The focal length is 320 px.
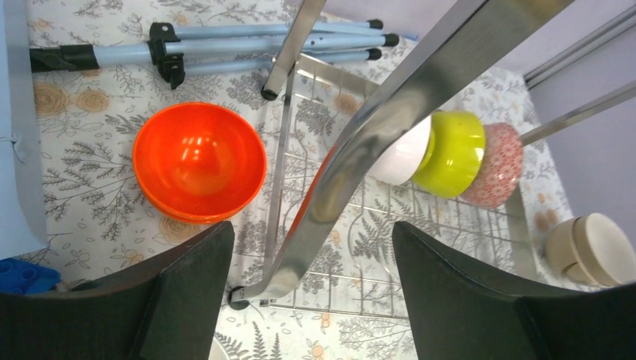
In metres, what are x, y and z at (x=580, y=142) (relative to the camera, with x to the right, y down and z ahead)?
(0.564, -0.090, 0.690)

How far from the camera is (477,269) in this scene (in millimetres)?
87

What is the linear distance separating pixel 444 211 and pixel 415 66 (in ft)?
1.406

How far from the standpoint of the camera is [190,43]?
0.340 m

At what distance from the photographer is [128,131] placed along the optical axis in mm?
341

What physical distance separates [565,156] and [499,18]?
79.7 centimetres

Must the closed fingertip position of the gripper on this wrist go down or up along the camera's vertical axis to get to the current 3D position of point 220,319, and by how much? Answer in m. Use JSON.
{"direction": "down", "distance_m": 0.115}

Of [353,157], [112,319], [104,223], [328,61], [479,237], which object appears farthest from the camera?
[479,237]

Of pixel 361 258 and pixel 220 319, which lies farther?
pixel 361 258

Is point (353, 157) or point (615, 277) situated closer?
point (353, 157)

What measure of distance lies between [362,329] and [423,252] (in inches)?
11.97

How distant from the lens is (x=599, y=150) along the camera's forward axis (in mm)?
657

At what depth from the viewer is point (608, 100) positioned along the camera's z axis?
39.7 cm

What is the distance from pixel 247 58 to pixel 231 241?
13.08 inches

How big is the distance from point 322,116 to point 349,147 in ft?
1.104

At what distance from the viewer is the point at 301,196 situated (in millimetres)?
401

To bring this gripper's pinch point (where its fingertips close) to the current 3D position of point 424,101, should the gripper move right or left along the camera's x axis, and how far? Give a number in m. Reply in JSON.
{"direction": "right", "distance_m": 0.039}

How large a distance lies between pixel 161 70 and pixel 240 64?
0.094 meters

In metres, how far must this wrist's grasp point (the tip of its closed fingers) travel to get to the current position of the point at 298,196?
0.251

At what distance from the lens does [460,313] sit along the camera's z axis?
8.1 centimetres

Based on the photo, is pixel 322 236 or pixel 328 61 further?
pixel 328 61

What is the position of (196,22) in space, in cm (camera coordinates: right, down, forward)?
(-16.2, -21.3, 42.4)

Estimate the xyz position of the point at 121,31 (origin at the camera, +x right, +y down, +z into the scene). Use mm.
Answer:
(-233, -179, 375)

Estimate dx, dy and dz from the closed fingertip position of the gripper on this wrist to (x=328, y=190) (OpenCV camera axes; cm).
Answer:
(0.6, -1.5, 0.0)

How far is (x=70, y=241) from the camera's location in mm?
287

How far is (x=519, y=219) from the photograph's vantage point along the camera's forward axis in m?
0.511

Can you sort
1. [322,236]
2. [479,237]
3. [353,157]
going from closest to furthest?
[353,157] → [322,236] → [479,237]
